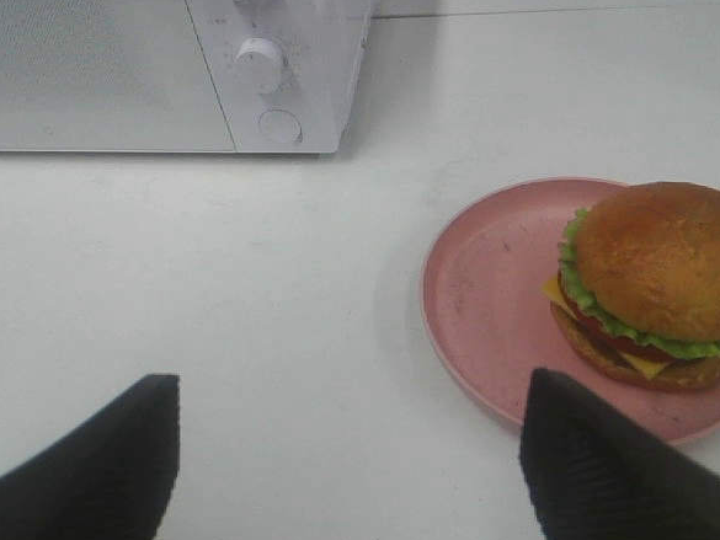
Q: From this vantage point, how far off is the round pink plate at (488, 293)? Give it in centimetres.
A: 43.5
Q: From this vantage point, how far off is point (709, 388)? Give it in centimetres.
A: 36.7
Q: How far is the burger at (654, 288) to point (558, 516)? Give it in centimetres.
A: 24.7
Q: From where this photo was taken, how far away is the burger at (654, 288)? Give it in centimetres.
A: 32.2
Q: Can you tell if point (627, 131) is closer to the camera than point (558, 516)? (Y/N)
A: N
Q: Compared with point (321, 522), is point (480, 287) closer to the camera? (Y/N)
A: N
